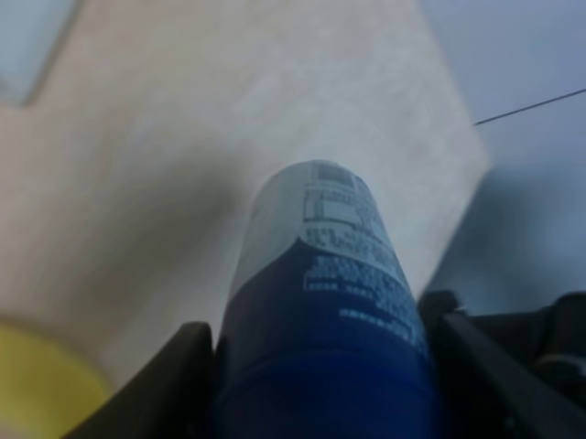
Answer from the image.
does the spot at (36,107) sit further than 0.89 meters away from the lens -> no
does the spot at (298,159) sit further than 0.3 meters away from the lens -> yes
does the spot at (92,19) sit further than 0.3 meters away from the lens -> yes
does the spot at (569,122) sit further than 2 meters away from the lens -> no
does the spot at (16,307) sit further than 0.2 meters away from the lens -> yes
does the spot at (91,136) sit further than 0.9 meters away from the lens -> no
